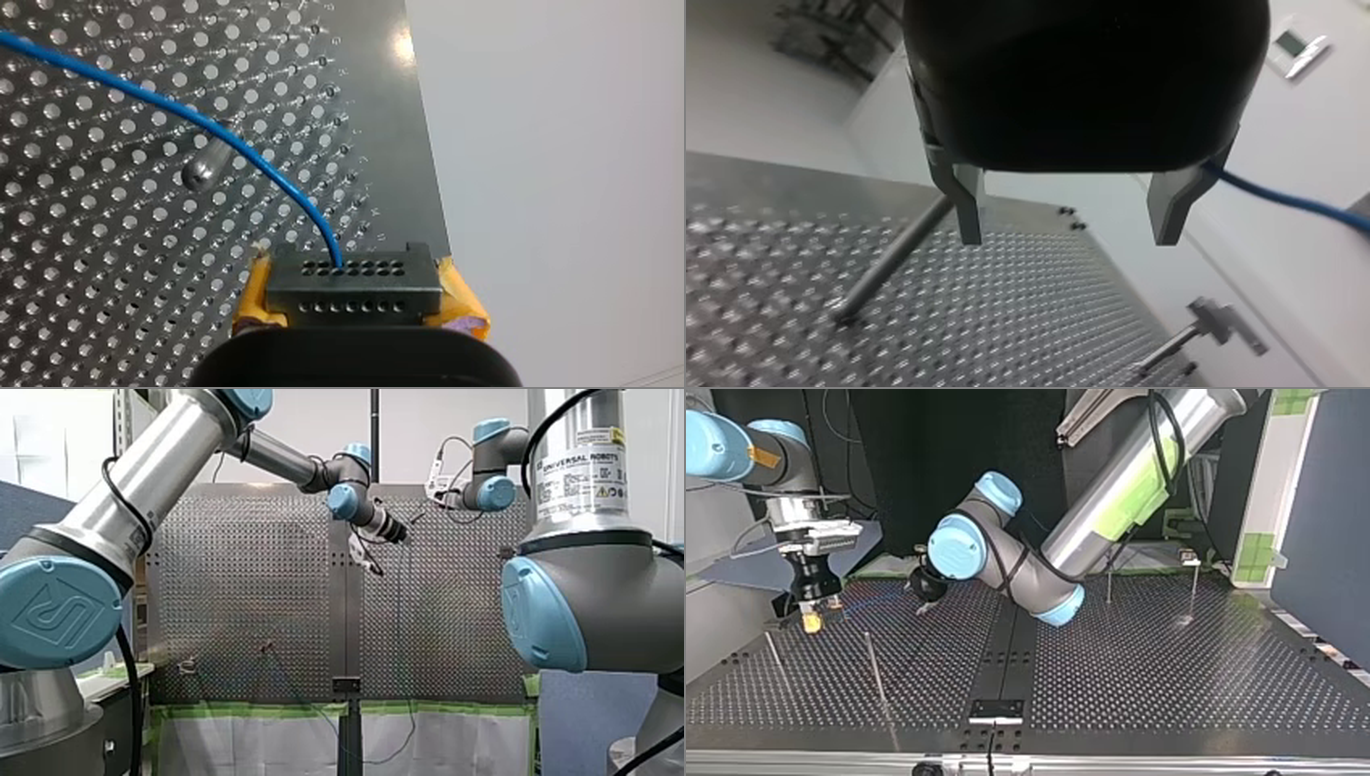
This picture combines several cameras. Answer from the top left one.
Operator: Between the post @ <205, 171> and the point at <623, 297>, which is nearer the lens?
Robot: the post @ <205, 171>
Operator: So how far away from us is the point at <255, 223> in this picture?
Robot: 0.339 meters
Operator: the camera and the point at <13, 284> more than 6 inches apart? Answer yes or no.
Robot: yes
